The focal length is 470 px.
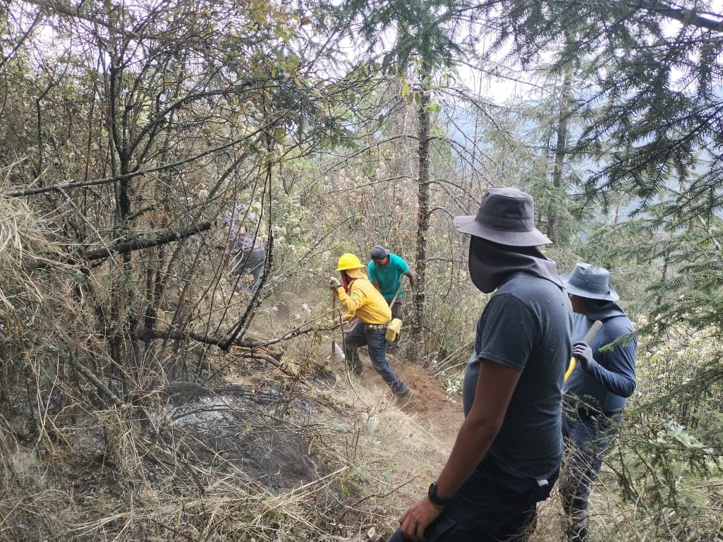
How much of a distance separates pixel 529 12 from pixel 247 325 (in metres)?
2.84

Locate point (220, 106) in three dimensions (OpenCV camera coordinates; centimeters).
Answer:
(-96, -112, 325)

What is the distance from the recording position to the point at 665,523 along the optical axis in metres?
2.20

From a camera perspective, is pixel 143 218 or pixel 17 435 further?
pixel 143 218

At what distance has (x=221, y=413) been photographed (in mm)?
3700

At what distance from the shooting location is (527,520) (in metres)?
2.14

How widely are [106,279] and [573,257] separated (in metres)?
8.28

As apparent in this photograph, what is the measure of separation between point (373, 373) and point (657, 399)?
5187mm

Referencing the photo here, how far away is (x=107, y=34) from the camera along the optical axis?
108 inches

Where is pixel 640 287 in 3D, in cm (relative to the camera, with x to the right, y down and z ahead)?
(757, 45, 1256)

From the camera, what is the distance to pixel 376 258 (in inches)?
282

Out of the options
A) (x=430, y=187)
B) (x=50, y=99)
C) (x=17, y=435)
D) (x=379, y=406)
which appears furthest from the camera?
(x=430, y=187)

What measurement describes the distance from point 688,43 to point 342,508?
3.29 metres

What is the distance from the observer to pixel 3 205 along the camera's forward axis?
6.18ft

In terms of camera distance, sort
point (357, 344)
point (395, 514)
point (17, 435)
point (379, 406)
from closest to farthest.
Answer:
1. point (17, 435)
2. point (395, 514)
3. point (379, 406)
4. point (357, 344)

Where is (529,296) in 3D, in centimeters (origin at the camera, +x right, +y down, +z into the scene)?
(63, 10, 174)

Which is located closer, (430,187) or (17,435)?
(17,435)

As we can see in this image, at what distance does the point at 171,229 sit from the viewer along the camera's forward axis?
3244mm

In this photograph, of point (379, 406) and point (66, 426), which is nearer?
point (66, 426)

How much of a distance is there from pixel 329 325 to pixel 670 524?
122 inches

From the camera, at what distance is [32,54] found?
105 inches

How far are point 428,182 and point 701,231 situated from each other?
4582mm

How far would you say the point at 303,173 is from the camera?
588 centimetres
